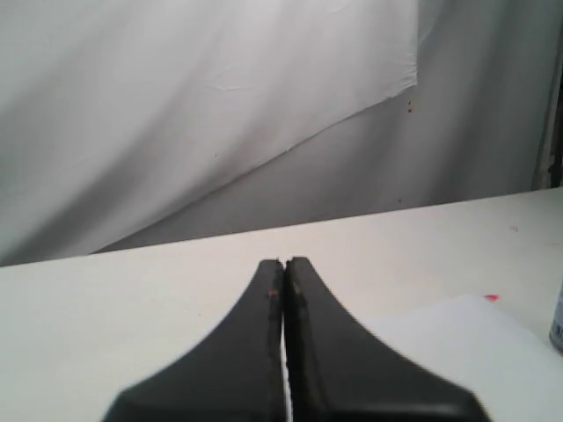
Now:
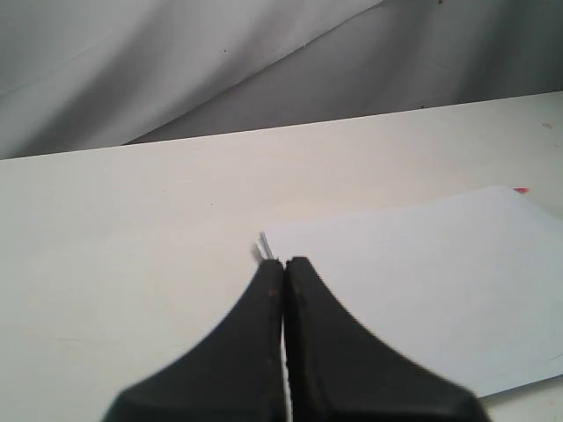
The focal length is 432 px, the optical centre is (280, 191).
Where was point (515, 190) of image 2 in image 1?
[486, 298]
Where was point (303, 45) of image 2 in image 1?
[288, 149]
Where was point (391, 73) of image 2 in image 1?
[370, 172]
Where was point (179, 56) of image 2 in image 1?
[172, 162]
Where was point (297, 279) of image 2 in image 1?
on the gripper
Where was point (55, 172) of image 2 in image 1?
[49, 284]
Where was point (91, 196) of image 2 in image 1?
[83, 309]
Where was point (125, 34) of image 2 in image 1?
[123, 145]
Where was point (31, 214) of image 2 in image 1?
[23, 330]
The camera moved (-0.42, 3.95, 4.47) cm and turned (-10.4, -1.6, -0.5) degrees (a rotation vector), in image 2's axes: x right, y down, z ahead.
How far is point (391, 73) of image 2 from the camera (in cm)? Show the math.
Same point in image 1: (370, 172)
Lens distortion: small
Without the rotation = (370, 172) rotated by (10.4, 1.6, 0.5) degrees = (386, 92)
Shift in y = 92 - 73 = 19 px
Pixels from centre = 92 - 191 = -99 px
Depth = (focal length · move down - pixels from centre · move ahead) / shift = (432 · 3.95 - (-99) · 4.47) / 19 = (1706.4 - (-442.53)) / 19 = 2148.93 / 19 = 113.1 cm
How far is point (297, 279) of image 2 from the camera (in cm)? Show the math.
Same point in image 1: it moves with the camera, so can't triangulate
Depth ≈ 10.2 cm
